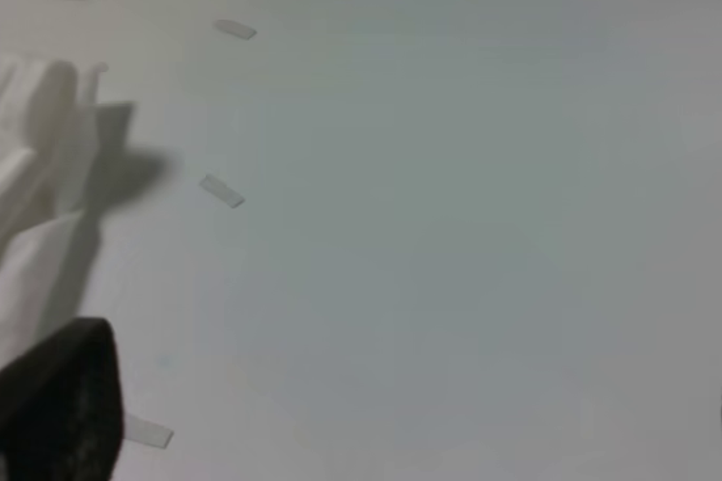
> Figure out the distance from the fingertips to the white fabric seen at (x=34, y=104). In centimeters, please. Number only.
39.9
